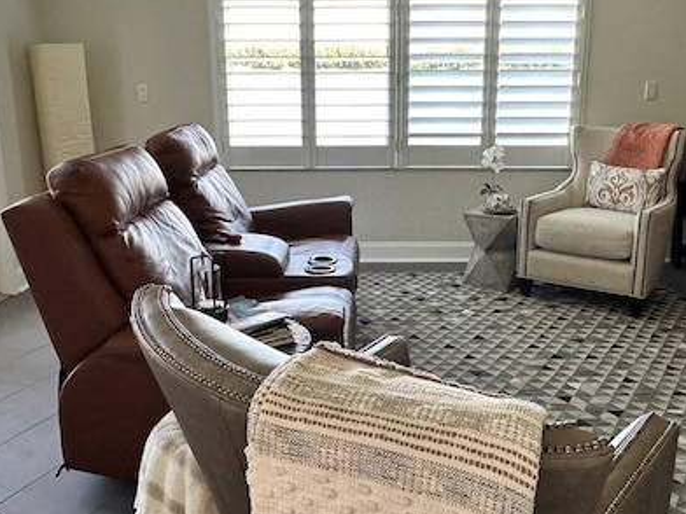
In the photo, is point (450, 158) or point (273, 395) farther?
point (450, 158)

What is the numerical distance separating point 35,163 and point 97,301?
288 cm

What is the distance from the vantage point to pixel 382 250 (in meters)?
5.05

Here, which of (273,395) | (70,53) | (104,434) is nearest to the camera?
(273,395)

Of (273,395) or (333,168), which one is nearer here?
(273,395)

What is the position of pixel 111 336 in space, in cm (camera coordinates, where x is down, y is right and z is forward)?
(24, -70, 213)

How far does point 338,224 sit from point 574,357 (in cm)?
138

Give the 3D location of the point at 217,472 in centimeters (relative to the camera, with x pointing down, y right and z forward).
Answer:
(34, -19, 111)

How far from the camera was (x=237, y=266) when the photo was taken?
2983 mm

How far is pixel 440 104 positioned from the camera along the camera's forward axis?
15.5ft

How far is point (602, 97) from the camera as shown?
15.4 ft

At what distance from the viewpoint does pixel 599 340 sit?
3.48 meters

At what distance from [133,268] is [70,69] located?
2746 mm

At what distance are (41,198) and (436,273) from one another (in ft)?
9.78

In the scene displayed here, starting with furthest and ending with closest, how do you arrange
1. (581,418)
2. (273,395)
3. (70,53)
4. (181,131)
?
(70,53)
(181,131)
(581,418)
(273,395)

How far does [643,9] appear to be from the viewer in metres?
4.56

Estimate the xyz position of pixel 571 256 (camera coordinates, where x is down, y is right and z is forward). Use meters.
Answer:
(-0.01, 1.30, 3.95)

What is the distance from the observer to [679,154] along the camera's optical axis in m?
3.98

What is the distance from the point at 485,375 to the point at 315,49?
2.62 metres

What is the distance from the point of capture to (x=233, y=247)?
3061 millimetres

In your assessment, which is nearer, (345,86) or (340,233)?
(340,233)

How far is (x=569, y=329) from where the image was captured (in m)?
3.63

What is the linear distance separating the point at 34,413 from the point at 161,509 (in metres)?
1.28
